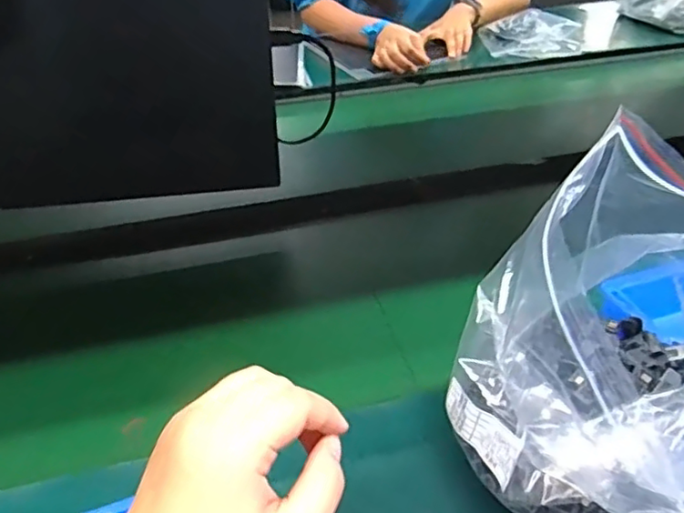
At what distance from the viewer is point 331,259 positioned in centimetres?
69.6

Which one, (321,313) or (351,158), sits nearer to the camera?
(321,313)

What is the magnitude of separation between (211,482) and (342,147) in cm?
71.3

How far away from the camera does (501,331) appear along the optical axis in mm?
378

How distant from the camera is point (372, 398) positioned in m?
0.511

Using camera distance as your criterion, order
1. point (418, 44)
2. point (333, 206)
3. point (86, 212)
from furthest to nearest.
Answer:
point (418, 44) > point (333, 206) > point (86, 212)

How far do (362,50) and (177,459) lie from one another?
1.102 m

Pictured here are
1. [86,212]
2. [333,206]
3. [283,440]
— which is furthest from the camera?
[333,206]

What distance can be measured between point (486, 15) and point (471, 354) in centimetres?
106.7

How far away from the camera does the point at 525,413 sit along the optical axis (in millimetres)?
359

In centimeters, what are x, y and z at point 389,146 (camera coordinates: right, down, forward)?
(7.6, -17.6, 95.8)

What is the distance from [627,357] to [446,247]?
12.08 inches

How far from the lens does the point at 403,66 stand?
42.55 inches

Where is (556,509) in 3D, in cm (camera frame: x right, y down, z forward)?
(12.8, 15.1, 35.9)

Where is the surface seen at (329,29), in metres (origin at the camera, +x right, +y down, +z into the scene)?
(-0.027, -0.482, 1.261)

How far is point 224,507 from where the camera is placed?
0.795 feet

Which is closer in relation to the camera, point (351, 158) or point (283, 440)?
point (283, 440)

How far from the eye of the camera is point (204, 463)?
24.7 centimetres

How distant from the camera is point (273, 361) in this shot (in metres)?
0.551

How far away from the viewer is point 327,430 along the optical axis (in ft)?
0.920

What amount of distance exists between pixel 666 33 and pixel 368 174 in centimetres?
75.5

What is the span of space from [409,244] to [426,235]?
0.075ft
